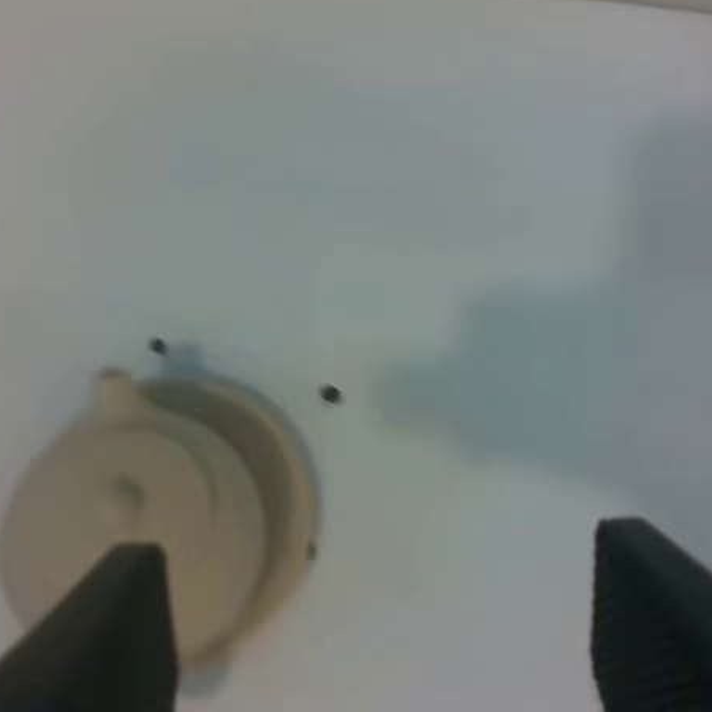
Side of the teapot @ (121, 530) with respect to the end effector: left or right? left
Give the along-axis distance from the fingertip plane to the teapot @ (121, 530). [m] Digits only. 0.157
